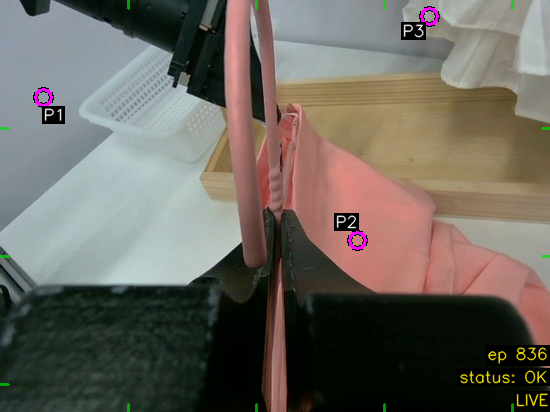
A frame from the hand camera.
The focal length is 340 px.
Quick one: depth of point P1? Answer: 0.64 metres.
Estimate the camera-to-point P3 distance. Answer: 0.42 metres.
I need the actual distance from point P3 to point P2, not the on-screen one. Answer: 0.31 metres.
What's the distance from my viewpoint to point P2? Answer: 0.35 metres.
